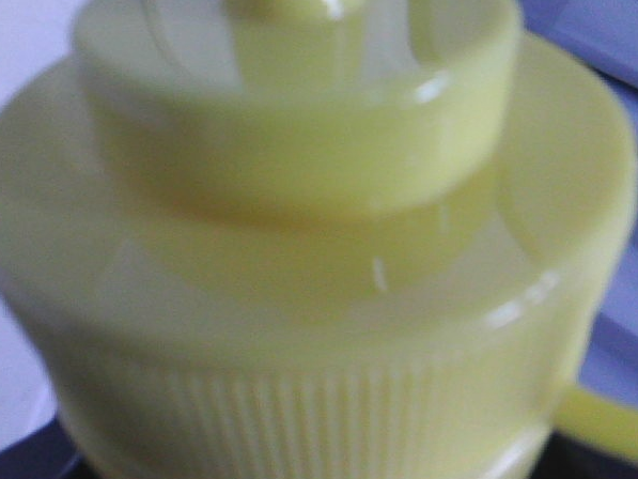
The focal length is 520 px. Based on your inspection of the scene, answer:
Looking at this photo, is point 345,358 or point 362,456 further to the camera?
point 345,358

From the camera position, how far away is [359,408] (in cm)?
8.1

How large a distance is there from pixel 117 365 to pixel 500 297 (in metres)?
0.15

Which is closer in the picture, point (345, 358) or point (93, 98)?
point (345, 358)

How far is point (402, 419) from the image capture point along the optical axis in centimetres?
8.9

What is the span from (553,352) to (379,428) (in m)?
0.14

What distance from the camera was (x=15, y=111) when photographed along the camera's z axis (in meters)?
0.24

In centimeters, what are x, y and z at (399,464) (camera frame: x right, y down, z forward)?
(1.2, 3.4, 8.0)

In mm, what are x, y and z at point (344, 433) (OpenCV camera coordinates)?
(4, 28, 78)

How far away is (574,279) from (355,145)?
0.13 meters

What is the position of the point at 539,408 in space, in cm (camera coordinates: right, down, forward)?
(5.7, 4.4, 13.9)

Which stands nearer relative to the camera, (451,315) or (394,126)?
(451,315)

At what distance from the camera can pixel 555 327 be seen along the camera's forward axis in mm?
228

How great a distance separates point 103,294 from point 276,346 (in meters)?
0.04

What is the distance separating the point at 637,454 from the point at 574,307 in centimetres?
20.1

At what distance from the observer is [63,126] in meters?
0.27

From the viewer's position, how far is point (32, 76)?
23.2 cm

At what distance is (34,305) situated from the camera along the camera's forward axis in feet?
0.30

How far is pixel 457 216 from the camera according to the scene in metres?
0.26

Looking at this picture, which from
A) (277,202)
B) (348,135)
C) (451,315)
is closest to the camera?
(451,315)

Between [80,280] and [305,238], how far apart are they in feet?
0.19

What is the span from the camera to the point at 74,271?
112 mm

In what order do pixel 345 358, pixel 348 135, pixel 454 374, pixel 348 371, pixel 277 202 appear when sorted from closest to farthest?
pixel 348 371 < pixel 345 358 < pixel 454 374 < pixel 277 202 < pixel 348 135
